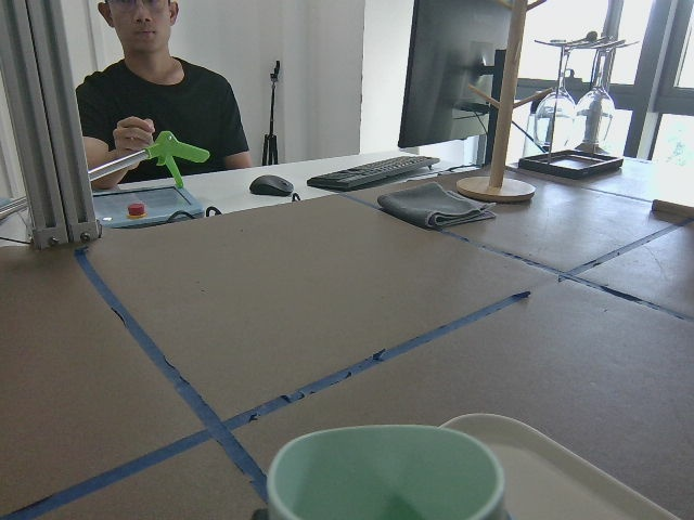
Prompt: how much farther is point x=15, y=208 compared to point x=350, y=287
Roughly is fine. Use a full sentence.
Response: Point x=15, y=208 sits deeper in the scene than point x=350, y=287, by 13 inches.

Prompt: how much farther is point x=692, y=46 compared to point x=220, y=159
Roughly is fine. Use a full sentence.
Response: Point x=692, y=46 sits deeper in the scene than point x=220, y=159, by 27 inches.

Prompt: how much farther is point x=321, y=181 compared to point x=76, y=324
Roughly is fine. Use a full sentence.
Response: Point x=321, y=181 sits deeper in the scene than point x=76, y=324, by 34 inches.

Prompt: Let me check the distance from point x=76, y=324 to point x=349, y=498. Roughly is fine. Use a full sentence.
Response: The direct distance between point x=76, y=324 and point x=349, y=498 works out to 13 inches.

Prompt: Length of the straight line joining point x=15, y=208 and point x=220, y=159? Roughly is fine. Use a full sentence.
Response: The segment joining point x=15, y=208 and point x=220, y=159 has a length of 30 inches.

